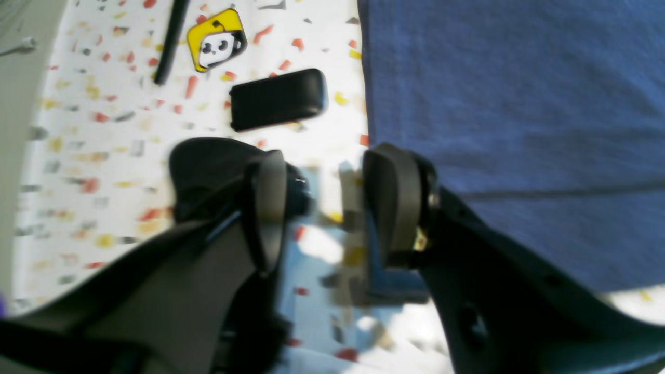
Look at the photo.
[request] To land on the small black case seen at (x=278, y=98), should the yellow panda sticker move up or down on screen?
(A) down
(B) up
[reply] (A)
[request] Does the yellow panda sticker need to be pushed right or left to be horizontally centred in the photo?
(A) right
(B) left
[reply] (A)
